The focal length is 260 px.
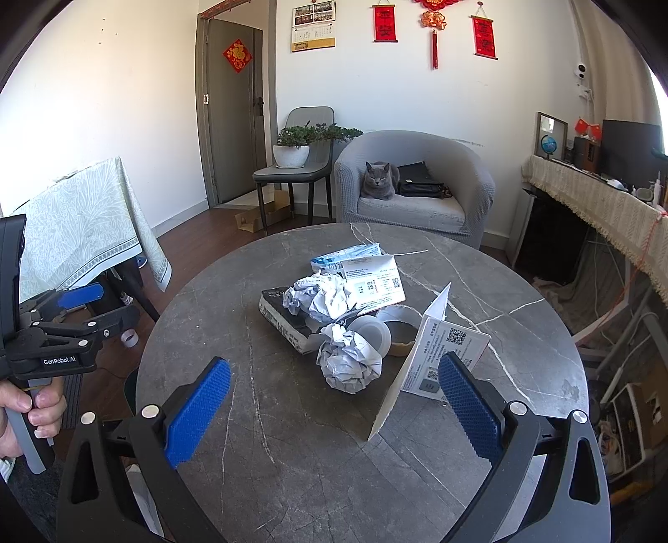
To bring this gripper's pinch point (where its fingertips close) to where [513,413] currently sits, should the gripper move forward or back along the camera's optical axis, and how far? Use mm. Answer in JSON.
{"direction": "back", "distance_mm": 70}

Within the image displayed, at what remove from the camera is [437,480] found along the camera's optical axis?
119 mm

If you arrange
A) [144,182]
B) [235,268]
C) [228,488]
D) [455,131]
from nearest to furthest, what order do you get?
1. [228,488]
2. [235,268]
3. [455,131]
4. [144,182]

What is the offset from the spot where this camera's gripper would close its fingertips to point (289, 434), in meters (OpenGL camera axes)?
(-0.032, -0.069, -0.024)

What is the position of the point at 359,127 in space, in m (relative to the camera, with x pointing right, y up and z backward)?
(0.168, 0.998, -1.443)

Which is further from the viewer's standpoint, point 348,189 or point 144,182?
point 144,182

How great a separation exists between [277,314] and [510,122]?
1725 millimetres

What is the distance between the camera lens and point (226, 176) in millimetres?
2296

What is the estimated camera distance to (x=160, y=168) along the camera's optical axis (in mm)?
1623

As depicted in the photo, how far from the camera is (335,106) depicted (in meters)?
1.41

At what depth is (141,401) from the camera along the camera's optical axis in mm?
157

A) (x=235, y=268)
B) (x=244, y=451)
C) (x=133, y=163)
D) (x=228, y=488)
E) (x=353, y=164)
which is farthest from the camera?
(x=133, y=163)

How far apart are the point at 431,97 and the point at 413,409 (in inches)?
65.52

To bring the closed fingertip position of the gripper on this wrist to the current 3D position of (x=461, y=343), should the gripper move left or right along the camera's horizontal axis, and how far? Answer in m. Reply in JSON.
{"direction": "right", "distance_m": 0.077}

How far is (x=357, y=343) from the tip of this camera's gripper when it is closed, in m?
0.03

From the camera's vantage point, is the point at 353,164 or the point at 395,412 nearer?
the point at 395,412

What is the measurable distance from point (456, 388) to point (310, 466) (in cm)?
11.0

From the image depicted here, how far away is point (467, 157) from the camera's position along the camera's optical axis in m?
1.02

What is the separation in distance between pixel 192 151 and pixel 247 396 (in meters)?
2.45

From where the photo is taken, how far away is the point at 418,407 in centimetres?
16.9

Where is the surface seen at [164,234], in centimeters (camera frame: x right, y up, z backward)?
(-143.7, 39.7, -181.4)

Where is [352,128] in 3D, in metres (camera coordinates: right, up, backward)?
(0.115, 0.933, -1.362)

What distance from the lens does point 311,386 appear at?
0.616 ft

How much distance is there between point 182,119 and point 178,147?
264 millimetres

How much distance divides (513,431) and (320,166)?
5.010 feet

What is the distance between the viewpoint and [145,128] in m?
1.33
